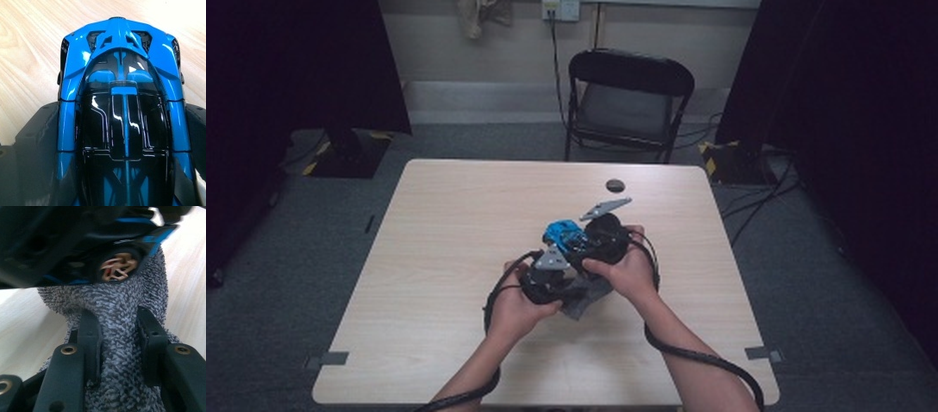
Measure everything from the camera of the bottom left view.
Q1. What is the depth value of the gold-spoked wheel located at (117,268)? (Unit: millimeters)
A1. 83 millimeters

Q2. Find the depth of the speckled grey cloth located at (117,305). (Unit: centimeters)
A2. 7.8 centimeters

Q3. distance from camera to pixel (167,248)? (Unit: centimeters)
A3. 26.2 centimeters

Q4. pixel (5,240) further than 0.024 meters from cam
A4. yes

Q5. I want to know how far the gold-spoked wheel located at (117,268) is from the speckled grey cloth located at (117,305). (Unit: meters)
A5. 0.017 meters

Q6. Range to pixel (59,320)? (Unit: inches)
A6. 6.8 inches

